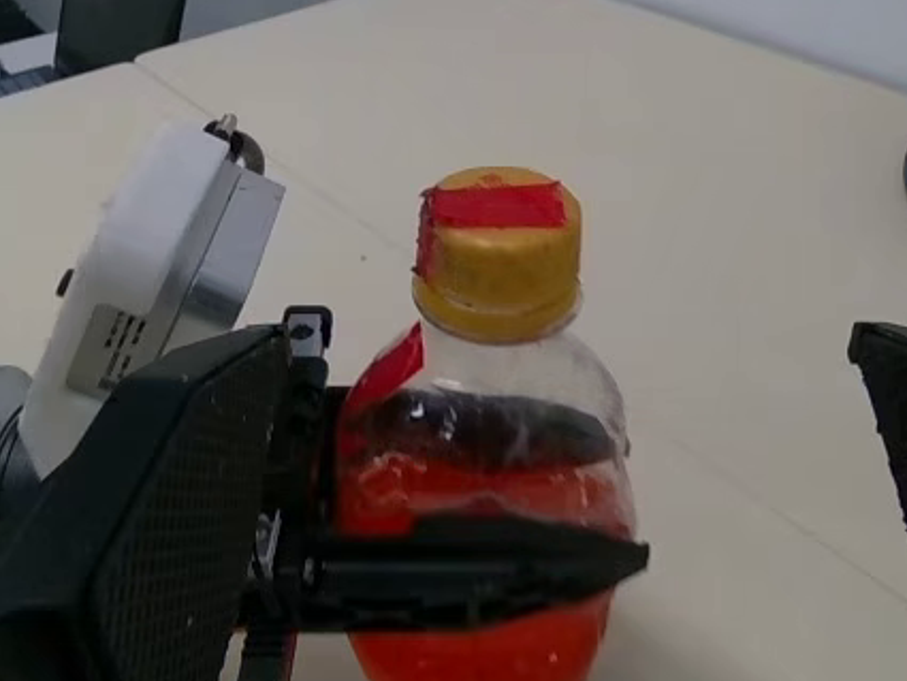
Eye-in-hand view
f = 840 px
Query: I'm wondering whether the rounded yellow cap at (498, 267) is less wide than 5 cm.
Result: Yes
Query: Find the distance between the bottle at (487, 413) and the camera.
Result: 16.7 cm
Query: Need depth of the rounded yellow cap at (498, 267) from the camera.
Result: 14.6 cm
